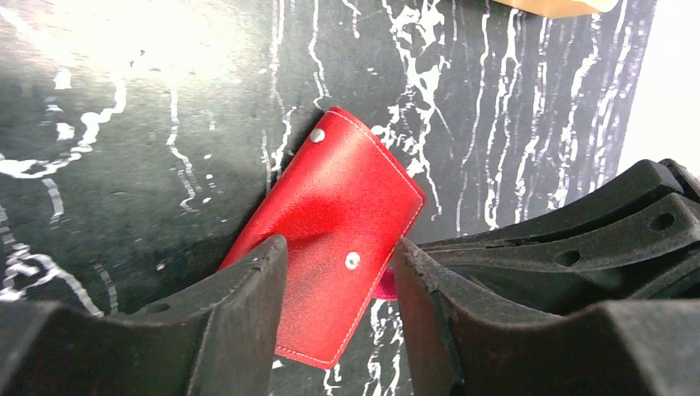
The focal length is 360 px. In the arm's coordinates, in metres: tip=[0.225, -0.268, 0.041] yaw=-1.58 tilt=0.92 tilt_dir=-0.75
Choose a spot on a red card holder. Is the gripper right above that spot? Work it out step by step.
Red card holder: at (341, 205)
Going straight down, the gripper lands at: (317, 235)
Error right in the image ~ 0.012 m
Error up in the image ~ 0.011 m
Image right, in the arm's axes = (cos(yaw), sin(yaw)) = (cos(-1.58), sin(-1.58)) = (-0.009, -1.000)
Image up, in the arm's axes = (-sin(yaw), cos(yaw)) = (1.000, -0.009)
Move = error right * image right + error up * image up = 0.012 * (-0.009, -1.000) + 0.011 * (1.000, -0.009) = (0.011, -0.012) m
New position = tip + move = (0.225, -0.268) + (0.011, -0.012) = (0.236, -0.280) m
Length of the move = sqrt(0.011**2 + (-0.012)**2) = 0.016 m
Lined up (within 0.02 m)? 0.016 < 0.02, so yes
